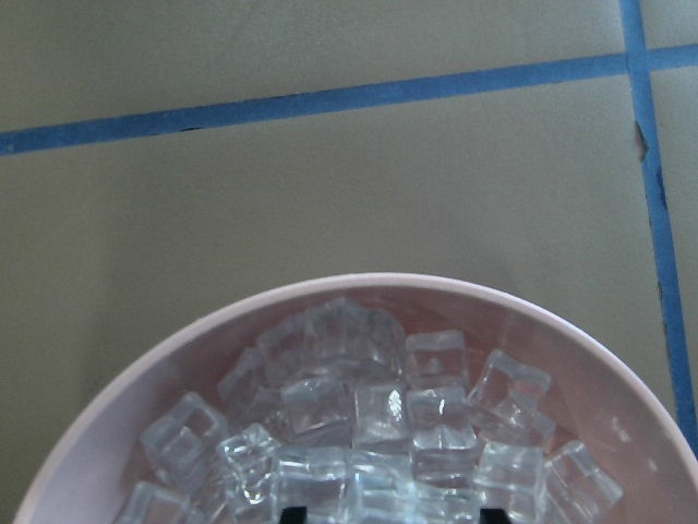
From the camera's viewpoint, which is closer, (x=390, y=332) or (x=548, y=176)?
(x=390, y=332)

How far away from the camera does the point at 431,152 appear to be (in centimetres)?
23.5

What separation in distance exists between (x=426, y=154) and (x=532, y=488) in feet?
0.473

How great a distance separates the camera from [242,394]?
18.5cm

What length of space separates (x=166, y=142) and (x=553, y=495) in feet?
0.695

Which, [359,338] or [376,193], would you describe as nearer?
[359,338]

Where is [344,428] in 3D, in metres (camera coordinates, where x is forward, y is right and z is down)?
(0.177, -0.002, 0.059)

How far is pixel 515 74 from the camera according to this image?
238 millimetres

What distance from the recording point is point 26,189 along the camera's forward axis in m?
0.221

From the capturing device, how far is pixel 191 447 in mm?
179

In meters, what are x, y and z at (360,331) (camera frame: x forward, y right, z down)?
(0.168, 0.003, 0.024)

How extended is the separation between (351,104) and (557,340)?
141 millimetres

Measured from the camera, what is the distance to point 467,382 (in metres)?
0.182

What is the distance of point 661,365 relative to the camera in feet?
0.804

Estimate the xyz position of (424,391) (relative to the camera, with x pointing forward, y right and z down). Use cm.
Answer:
(18.0, 2.6, 4.7)

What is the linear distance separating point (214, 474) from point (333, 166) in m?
0.136

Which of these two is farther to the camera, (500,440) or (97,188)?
(97,188)

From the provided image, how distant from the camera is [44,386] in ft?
0.727

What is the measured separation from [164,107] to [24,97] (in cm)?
6.0

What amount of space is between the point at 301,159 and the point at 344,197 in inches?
1.01

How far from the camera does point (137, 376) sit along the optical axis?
5.05 inches
